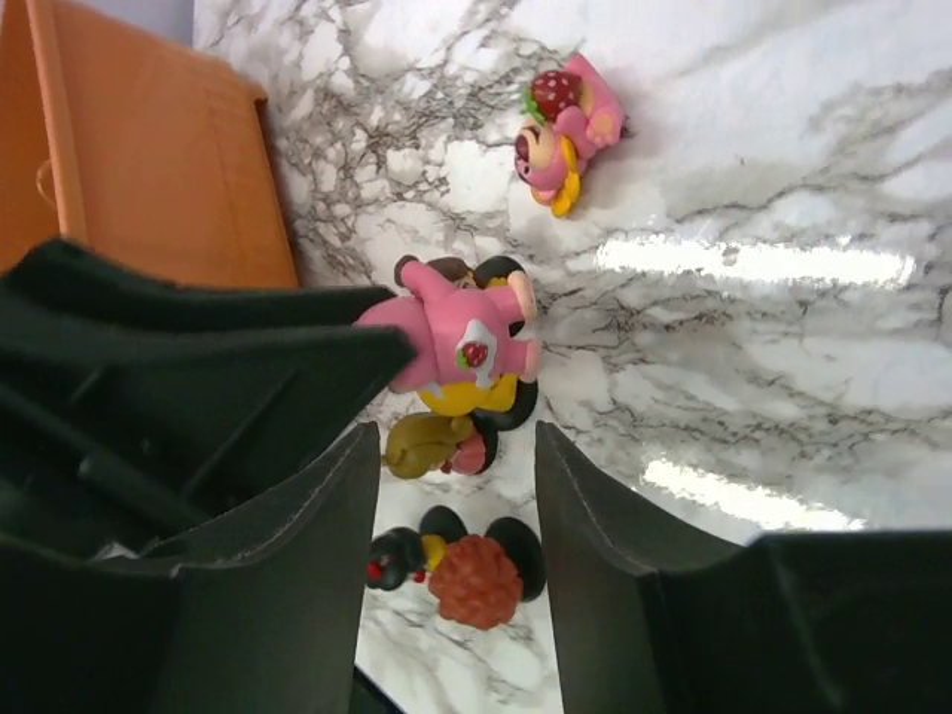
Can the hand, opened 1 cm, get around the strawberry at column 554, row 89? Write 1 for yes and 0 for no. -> 0
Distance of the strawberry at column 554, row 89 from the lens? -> 24.0 cm.
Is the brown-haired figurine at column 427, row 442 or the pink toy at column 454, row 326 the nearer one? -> The pink toy.
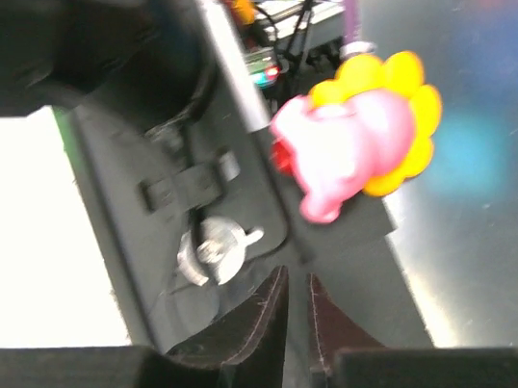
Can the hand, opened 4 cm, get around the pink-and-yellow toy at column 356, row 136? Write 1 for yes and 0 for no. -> 0
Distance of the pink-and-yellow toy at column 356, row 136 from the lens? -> 13.4 cm.
